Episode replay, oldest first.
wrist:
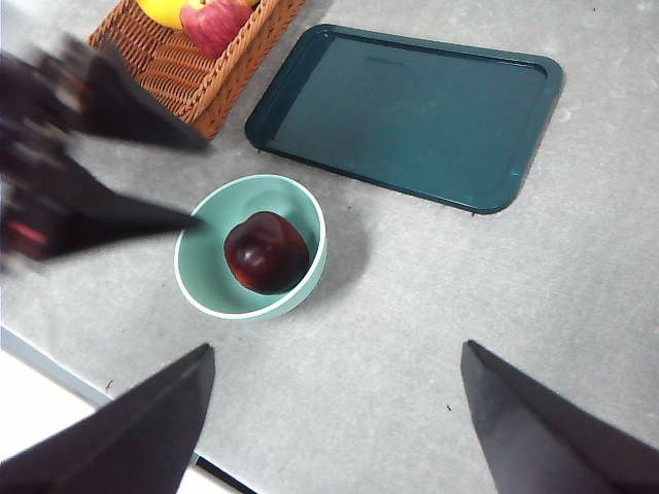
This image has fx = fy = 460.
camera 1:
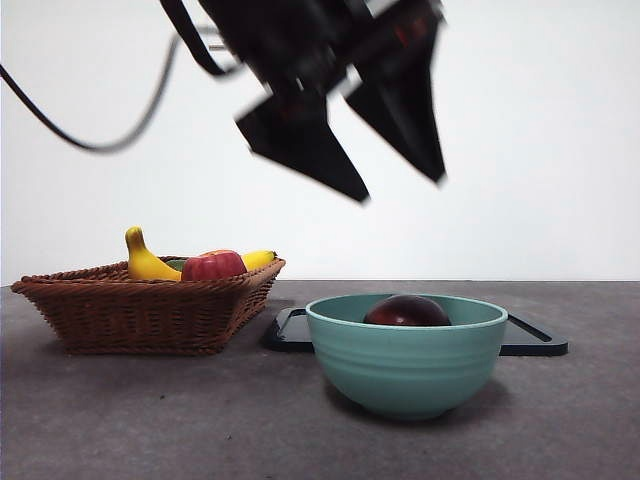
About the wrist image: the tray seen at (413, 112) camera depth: 425 mm
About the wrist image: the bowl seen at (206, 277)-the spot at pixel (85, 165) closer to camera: the bowl seen at (206, 277)
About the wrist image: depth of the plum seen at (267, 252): 332 mm
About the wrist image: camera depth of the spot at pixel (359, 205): 402 mm
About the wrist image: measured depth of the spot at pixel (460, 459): 300 mm
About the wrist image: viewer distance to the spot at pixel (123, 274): 432 mm
